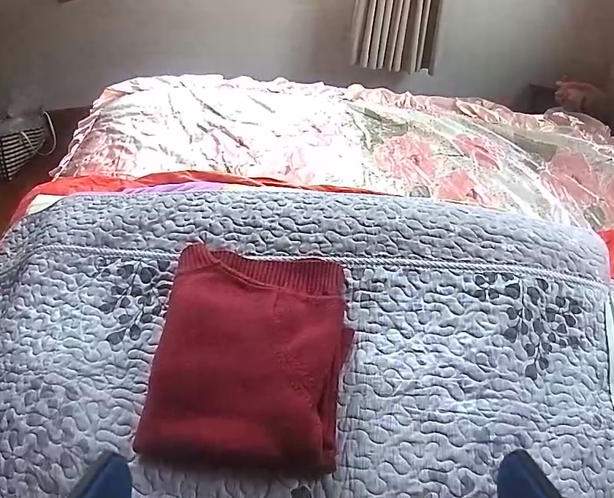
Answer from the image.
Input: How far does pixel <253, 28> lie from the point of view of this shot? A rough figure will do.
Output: 1917 mm
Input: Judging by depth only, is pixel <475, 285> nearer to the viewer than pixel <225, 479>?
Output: No
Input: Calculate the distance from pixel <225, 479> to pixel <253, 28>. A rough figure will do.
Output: 1961 mm
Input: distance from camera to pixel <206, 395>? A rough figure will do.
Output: 500 mm
